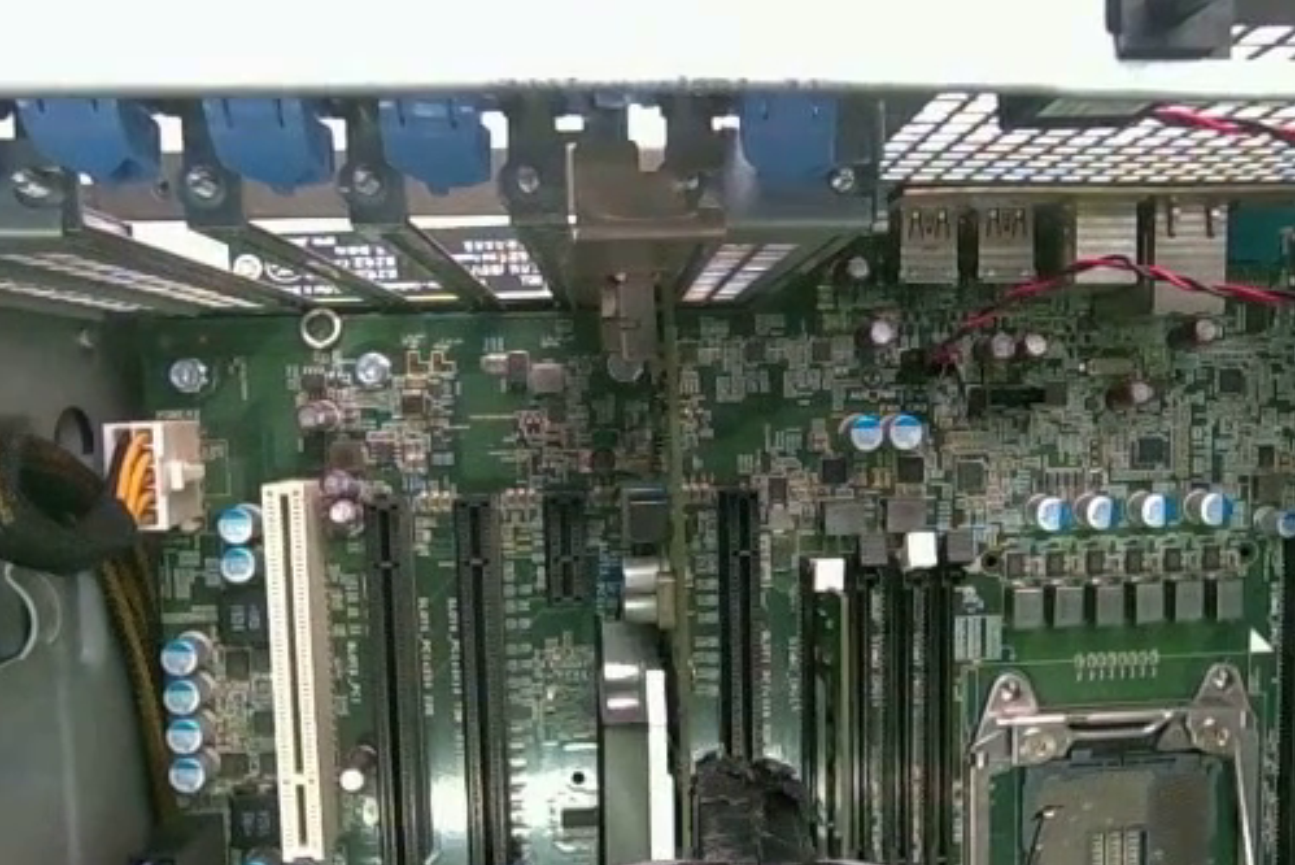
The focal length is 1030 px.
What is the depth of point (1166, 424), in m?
0.252
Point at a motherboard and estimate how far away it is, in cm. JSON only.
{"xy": [499, 577], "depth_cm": 24.0}
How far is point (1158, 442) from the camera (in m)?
0.252
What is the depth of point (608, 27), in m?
0.090
